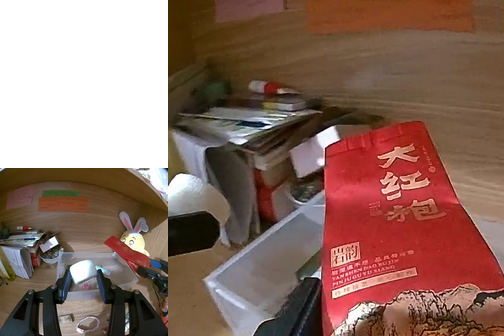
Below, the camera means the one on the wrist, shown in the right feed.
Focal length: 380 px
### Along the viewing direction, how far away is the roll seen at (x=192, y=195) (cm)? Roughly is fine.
Approx. 19 cm.

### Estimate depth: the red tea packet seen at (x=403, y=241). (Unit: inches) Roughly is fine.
Approx. 5 in.

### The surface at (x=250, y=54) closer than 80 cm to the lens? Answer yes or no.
Yes.

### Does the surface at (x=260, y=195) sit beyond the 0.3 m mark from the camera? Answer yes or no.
Yes.

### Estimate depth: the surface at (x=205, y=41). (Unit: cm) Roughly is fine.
Approx. 58 cm.

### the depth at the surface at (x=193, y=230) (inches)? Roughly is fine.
Approx. 7 in.

